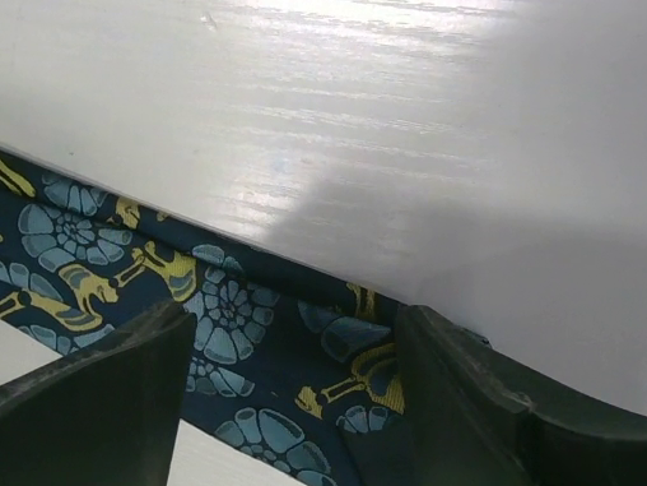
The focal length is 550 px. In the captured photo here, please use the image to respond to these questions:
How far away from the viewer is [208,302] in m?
0.176

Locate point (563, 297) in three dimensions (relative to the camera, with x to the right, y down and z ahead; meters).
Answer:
(0.063, 0.014, 0.147)

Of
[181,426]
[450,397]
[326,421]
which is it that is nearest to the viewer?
[450,397]

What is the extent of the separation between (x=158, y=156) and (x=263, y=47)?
4.9 cm

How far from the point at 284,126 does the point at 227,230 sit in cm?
3.9

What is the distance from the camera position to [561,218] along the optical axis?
0.141 m

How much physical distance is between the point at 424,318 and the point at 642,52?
76mm

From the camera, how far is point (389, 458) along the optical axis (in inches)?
6.68

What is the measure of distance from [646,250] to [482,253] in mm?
39

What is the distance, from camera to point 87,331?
193 mm

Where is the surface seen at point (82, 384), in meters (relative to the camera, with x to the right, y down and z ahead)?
(-0.037, 0.022, 0.083)

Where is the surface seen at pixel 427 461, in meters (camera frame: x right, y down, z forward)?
(0.022, 0.046, 0.117)

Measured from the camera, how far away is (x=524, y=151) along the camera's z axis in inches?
5.46

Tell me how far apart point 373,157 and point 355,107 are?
0.046ft

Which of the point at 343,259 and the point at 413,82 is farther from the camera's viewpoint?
the point at 343,259

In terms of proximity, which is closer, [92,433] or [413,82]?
[92,433]

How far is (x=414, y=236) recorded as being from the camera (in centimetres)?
15.4

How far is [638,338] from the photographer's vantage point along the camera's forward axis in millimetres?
144

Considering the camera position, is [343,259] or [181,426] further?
[181,426]

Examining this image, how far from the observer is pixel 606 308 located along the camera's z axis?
144 millimetres

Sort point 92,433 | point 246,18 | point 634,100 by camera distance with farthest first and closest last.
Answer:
point 246,18, point 634,100, point 92,433

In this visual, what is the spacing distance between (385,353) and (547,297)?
1.83 inches

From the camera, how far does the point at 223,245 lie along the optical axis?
0.564ft
